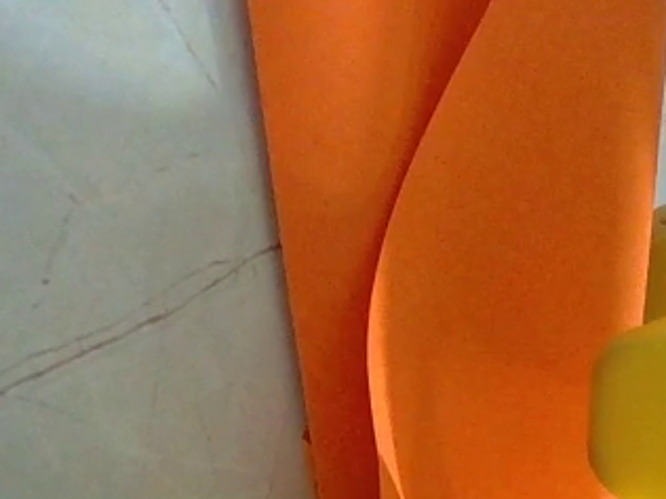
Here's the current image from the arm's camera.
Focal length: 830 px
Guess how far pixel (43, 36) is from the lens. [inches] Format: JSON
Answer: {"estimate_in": 2.6}
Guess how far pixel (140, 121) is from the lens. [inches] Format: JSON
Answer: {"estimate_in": 2.9}
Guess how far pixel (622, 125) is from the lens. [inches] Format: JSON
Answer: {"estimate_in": 3.7}
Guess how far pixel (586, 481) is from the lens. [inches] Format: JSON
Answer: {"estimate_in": 3.8}
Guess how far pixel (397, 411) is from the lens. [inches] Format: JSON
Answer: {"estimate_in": 3.5}
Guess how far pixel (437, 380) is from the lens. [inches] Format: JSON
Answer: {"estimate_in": 3.6}
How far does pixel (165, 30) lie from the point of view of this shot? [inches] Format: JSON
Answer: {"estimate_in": 2.9}
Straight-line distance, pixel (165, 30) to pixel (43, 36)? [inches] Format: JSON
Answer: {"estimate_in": 0.4}
